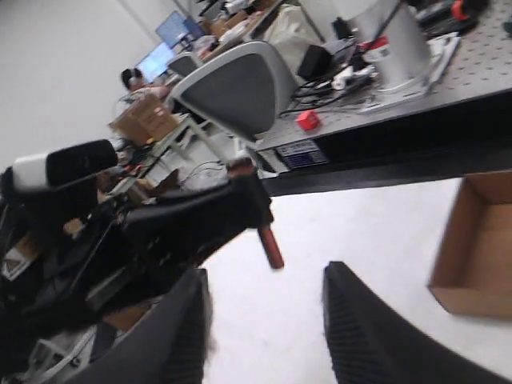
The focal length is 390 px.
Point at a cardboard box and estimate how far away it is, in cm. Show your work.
Position in the image: (481, 211)
Edges: (470, 175), (470, 314)
Size in the image = 314 - 175 = 139 px
Actual size ≈ 15.3 cm
Depth = focal length × actual size / size in the image = 390 × 15.3 / 139 = 42.9 cm
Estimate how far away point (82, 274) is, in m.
0.237
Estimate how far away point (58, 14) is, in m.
3.685
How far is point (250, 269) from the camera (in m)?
0.697
